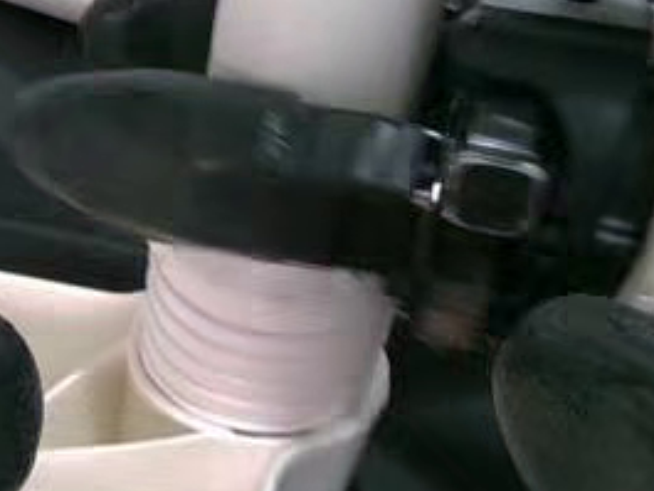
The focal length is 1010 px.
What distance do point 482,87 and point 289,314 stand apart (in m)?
0.047

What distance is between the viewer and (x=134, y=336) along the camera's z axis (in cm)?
18.8

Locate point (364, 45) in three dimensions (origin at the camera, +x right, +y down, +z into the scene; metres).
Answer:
(0.005, -0.028, 0.146)

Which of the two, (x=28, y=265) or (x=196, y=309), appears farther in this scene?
(x=28, y=265)

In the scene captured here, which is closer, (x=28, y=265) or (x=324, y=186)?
(x=324, y=186)

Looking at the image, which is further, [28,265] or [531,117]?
[28,265]

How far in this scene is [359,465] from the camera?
8.45 inches

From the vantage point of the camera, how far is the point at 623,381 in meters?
0.083

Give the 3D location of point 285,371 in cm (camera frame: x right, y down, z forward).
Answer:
(-0.7, 2.2, 17.1)

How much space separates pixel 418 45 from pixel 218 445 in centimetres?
7.5

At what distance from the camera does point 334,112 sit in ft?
0.454

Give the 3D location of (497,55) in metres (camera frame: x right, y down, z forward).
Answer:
(0.023, -0.026, 0.144)

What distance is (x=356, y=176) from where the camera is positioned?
13.6cm

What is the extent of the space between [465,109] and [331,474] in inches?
3.10

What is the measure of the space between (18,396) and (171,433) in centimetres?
8.8

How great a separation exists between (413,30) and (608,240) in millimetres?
40

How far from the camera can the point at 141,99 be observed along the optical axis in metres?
0.135

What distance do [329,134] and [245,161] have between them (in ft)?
0.039

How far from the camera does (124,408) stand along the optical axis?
193 mm

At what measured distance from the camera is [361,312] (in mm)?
170

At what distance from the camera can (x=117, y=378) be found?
20.0 cm
